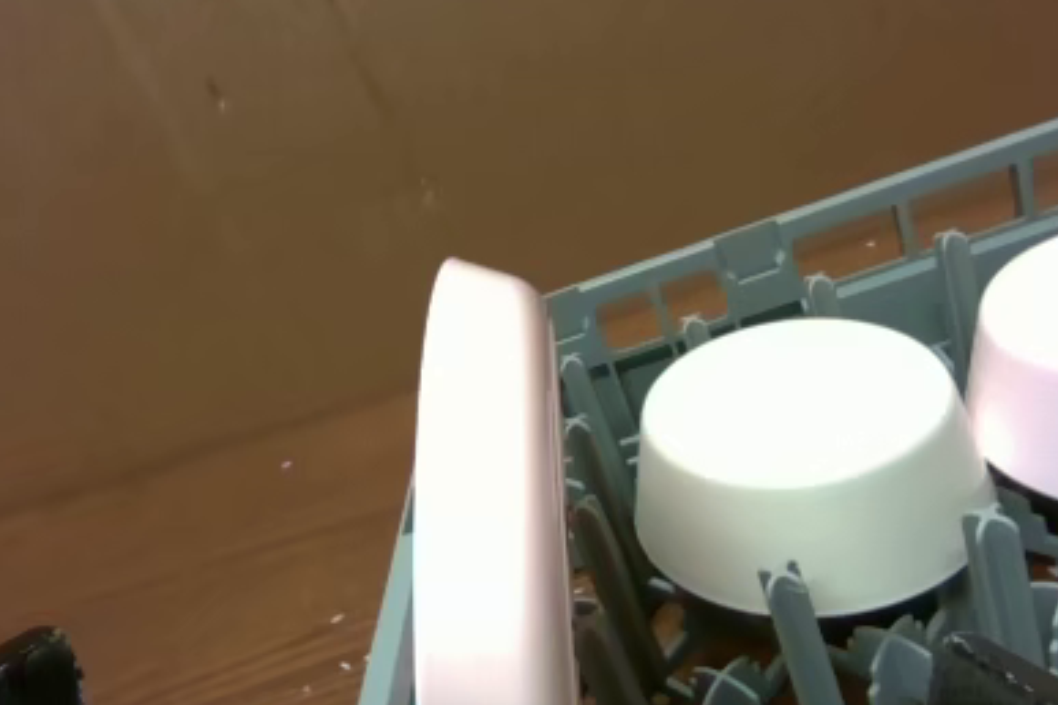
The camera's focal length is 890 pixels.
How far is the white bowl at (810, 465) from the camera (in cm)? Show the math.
Physical size ~ 10.3 cm
Opposite edges: (641, 467), (985, 467)
Size in the image = 985 - 641 = 344 px
Depth = focal length * physical size / size in the image = 890 * 10.3 / 344 = 26.6 cm
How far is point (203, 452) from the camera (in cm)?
70.8
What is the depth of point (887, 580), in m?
0.253
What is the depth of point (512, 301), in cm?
17.7
